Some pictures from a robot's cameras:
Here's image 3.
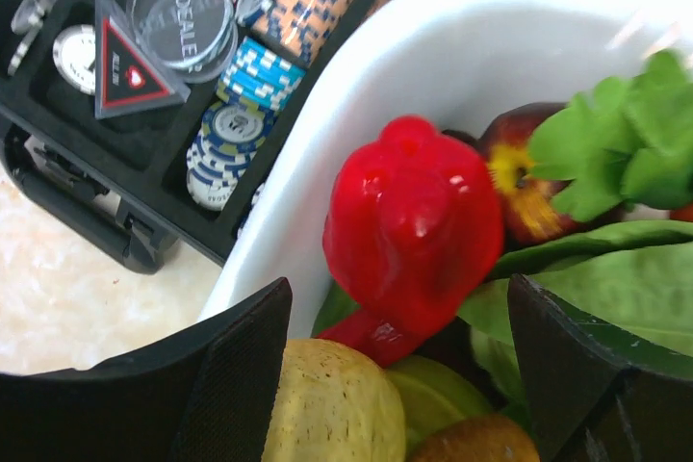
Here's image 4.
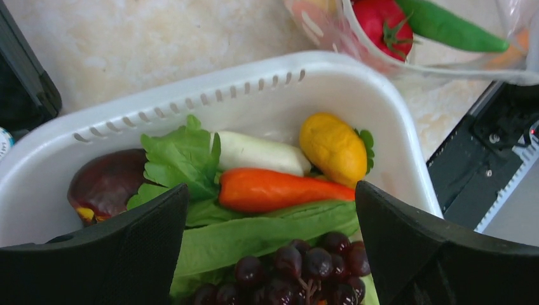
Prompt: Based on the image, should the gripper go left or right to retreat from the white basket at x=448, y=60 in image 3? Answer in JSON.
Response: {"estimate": "left"}

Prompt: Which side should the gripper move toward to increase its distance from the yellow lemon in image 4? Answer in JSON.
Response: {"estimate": "left"}

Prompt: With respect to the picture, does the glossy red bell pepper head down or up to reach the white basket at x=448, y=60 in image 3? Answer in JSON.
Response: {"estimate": "up"}

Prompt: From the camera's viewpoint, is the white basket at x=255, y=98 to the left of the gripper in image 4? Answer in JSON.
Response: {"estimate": true}

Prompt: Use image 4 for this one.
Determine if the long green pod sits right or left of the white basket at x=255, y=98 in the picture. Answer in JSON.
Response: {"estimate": "right"}

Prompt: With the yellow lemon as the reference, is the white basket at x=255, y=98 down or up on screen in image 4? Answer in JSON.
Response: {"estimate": "up"}

